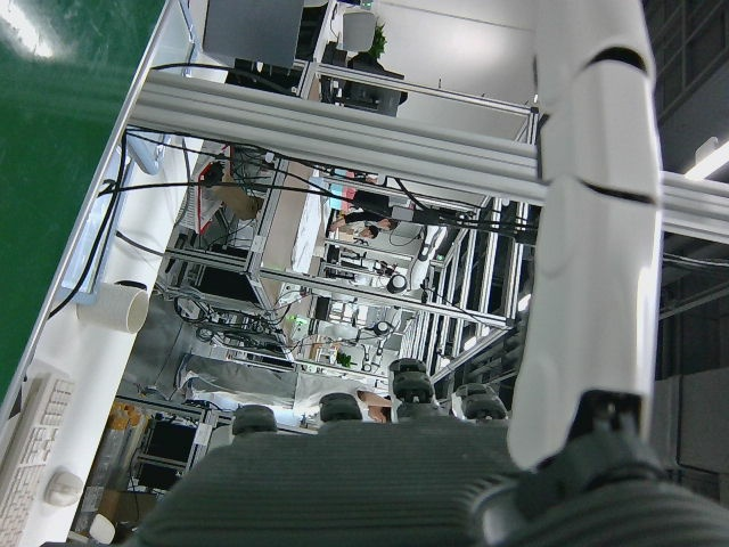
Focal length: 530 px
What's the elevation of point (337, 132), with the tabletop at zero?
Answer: 162 mm
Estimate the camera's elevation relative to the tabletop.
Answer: 210 mm
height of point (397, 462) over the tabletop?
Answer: 224 mm
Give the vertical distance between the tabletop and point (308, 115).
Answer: 128 mm
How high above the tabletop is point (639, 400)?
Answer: 254 mm
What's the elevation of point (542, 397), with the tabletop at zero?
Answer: 243 mm
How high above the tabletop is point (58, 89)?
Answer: 0 mm
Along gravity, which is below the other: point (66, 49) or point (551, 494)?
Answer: point (66, 49)
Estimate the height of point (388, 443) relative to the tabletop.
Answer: 223 mm
